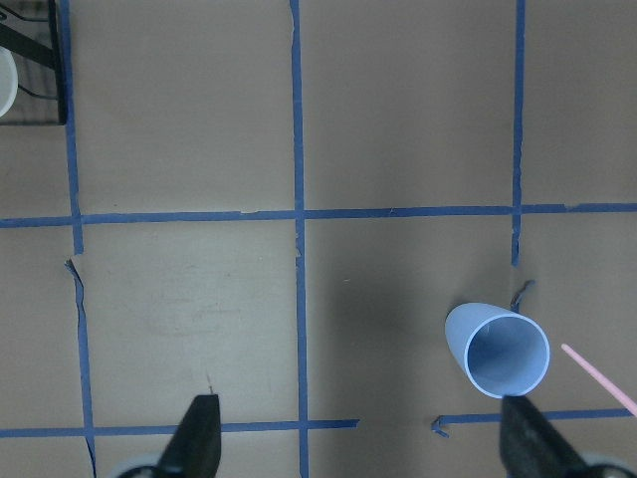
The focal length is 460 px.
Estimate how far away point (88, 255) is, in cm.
50.4
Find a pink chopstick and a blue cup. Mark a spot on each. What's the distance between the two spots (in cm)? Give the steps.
Pink chopstick: at (595, 373), depth ~ 53.0 cm
Blue cup: at (501, 349), depth ~ 49.3 cm
Gap in the image plane ~ 13.0 cm
Depth gap = 53.0 - 49.3 = 3.7 cm
Total distance = sqrt(gap in the image plane**2 + depth gap**2) = sqrt(13.0**2 + 3.7**2) = 13.5 cm
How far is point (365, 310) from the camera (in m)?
0.518
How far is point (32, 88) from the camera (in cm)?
47.8
